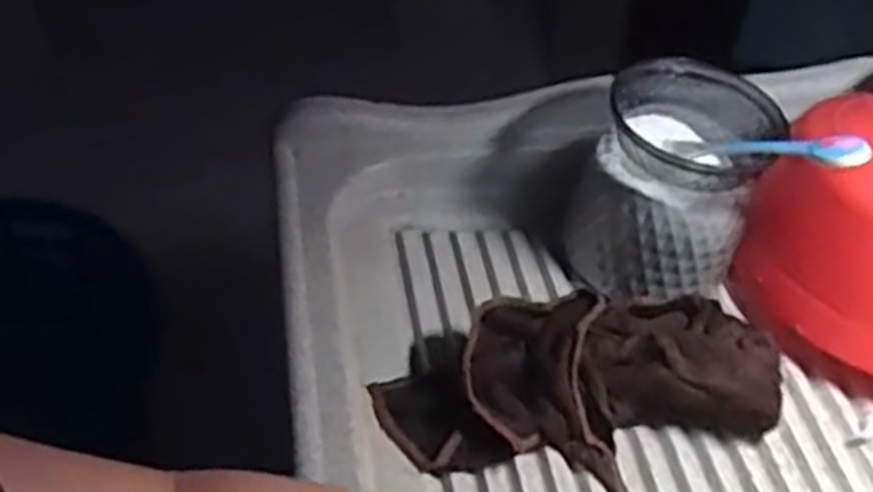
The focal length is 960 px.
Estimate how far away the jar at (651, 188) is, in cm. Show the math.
Edges: (714, 66), (632, 298)
Actual size ≈ 15.1 cm
Apparent size = √((714 − 632)² + (298 − 66)²) = 246 px
Distance from the camera = focal length × actual size ÷ apparent size = 960 × 15.1 ÷ 246 = 58.9 cm
